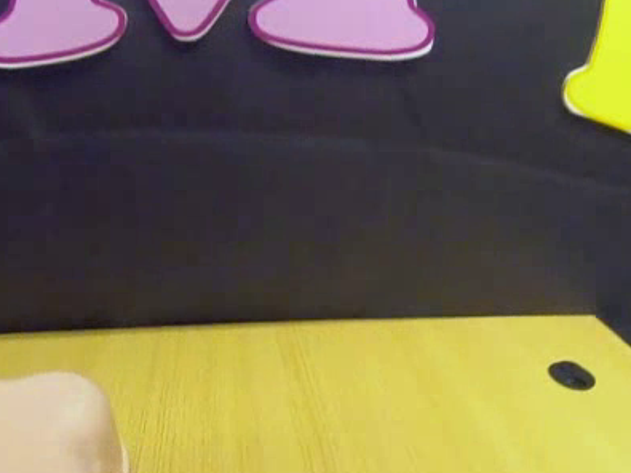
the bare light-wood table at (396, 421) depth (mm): 410
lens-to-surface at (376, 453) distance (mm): 369
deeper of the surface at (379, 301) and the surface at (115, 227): surface at (379, 301)
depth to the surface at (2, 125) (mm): 365
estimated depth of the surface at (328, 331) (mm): 549
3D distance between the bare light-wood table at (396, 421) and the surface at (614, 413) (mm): 246
